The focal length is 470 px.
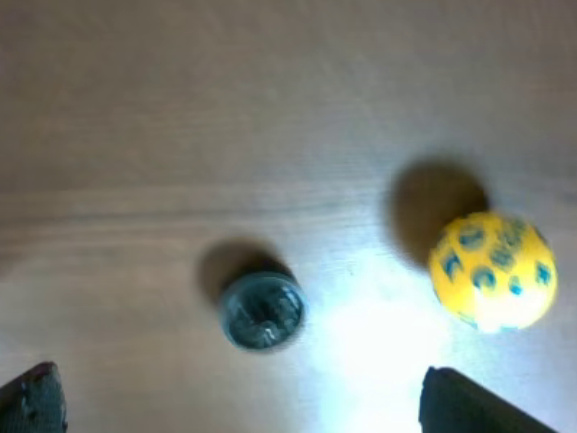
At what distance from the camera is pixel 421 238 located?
30.1 centimetres

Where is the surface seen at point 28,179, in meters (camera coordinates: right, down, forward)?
(-0.136, -0.019, 0.233)

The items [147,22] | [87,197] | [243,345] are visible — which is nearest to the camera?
[147,22]

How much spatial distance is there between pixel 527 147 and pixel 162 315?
0.243 m

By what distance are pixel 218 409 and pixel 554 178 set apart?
264 millimetres

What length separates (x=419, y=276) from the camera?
0.312 meters

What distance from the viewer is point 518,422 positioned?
71mm

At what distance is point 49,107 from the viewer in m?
0.223

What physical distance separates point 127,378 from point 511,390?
285mm

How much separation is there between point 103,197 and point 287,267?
0.379 ft

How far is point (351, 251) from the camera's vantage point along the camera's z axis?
293 mm

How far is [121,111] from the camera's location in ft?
0.762

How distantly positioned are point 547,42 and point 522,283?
13.6 centimetres

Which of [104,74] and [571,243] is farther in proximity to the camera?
[571,243]

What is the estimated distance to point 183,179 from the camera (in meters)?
0.252

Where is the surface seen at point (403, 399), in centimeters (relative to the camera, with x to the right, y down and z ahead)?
(8.3, 13.3, 34.8)

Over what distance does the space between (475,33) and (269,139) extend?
12.5 centimetres

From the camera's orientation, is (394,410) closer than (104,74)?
No

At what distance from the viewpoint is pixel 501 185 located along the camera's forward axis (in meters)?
0.300

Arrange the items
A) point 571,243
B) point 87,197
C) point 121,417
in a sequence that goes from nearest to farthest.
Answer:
point 87,197
point 121,417
point 571,243

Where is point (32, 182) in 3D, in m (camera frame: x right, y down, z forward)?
(-0.134, -0.018, 0.234)

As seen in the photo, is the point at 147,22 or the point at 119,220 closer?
the point at 147,22

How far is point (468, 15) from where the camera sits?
0.842ft
